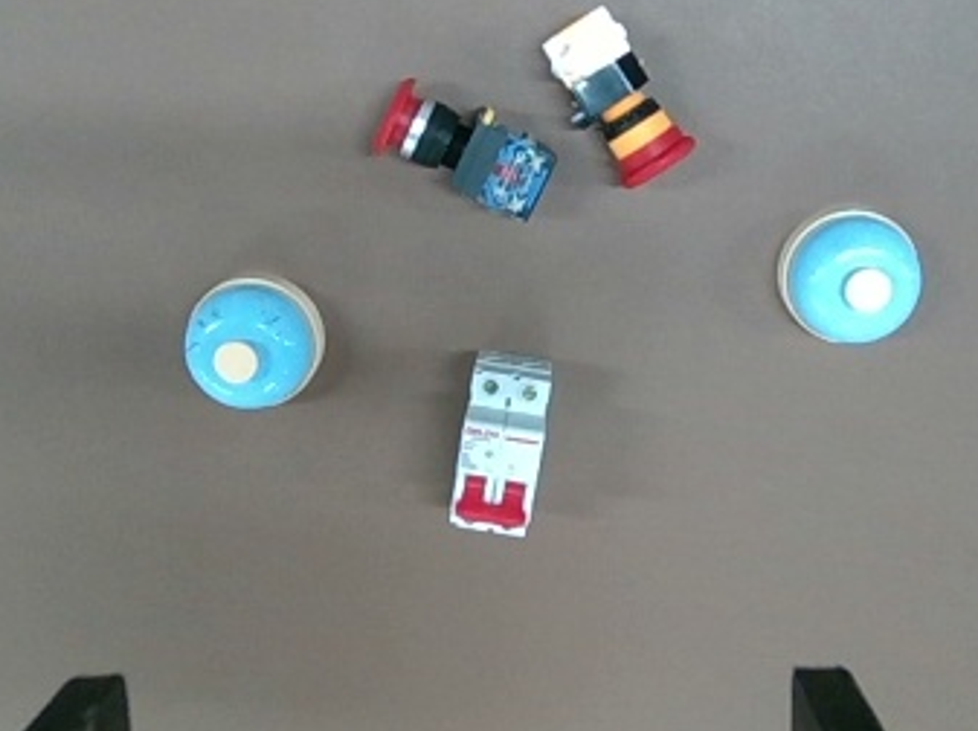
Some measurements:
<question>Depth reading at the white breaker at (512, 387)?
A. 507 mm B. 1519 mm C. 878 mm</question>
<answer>A</answer>
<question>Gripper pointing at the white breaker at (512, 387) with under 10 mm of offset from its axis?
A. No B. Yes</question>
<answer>A</answer>
